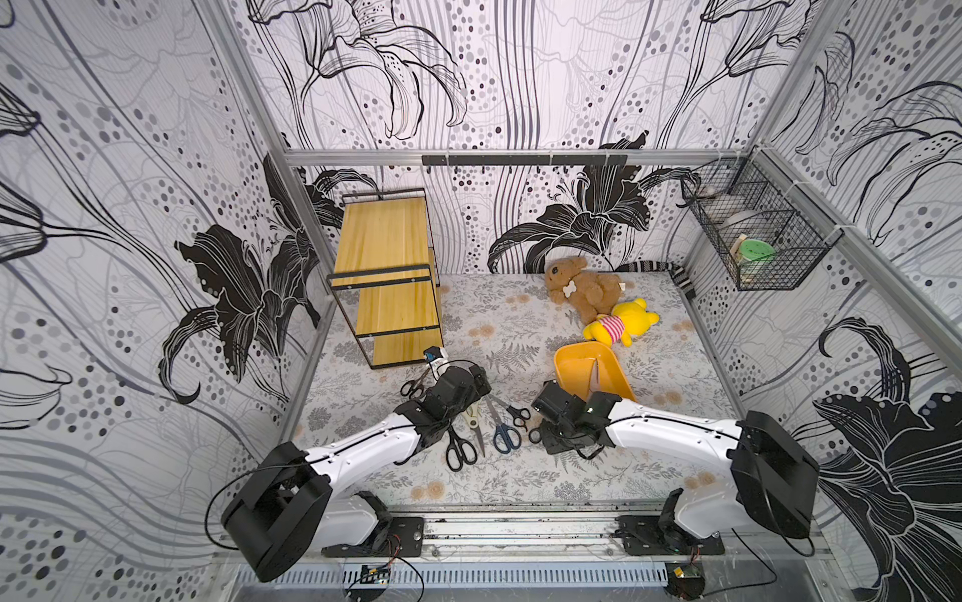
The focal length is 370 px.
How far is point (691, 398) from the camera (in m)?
0.95
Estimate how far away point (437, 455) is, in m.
0.87
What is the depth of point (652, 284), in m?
1.22
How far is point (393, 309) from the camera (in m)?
0.93
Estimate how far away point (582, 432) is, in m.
0.60
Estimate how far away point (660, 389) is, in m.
0.97
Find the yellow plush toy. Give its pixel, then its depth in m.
(625, 322), 1.025 m
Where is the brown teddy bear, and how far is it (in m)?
(592, 295), 1.034 m
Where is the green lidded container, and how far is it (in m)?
(752, 254), 0.798 m
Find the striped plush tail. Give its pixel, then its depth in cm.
(635, 266), 123.8 cm
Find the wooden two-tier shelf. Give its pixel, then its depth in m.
(389, 293), 0.957 m
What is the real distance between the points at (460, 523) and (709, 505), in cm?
48.2
